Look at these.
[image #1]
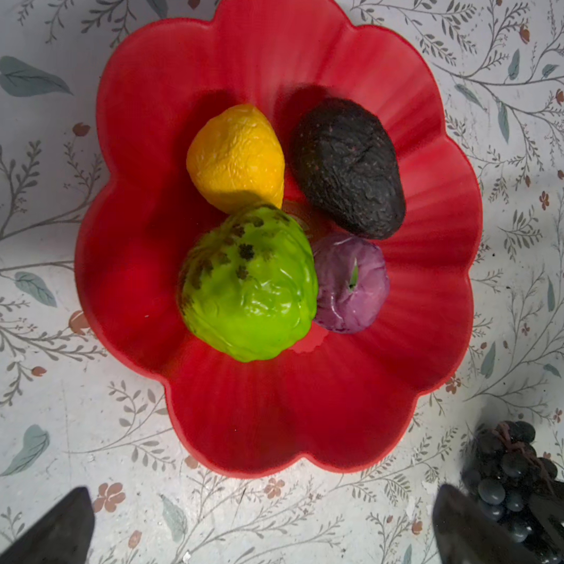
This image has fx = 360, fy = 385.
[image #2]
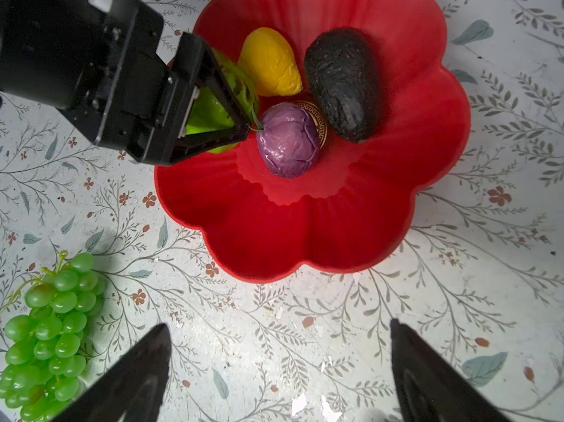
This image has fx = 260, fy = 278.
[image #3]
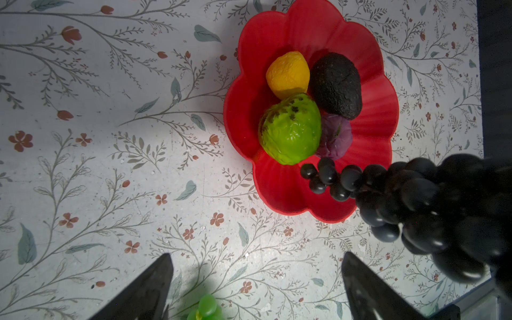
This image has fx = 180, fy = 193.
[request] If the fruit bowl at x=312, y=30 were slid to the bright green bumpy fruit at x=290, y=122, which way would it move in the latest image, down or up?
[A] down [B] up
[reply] A
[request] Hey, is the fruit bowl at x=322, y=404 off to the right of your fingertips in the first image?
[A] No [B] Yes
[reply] B
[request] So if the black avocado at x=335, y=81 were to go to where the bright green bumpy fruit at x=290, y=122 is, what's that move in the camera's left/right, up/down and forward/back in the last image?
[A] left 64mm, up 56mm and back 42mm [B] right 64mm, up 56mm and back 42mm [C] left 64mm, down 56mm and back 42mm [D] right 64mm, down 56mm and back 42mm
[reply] C
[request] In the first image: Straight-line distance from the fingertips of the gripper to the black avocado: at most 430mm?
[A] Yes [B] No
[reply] A
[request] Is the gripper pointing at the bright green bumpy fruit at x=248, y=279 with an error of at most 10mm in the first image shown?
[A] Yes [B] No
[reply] B
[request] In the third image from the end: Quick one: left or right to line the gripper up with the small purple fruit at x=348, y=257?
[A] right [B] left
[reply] A
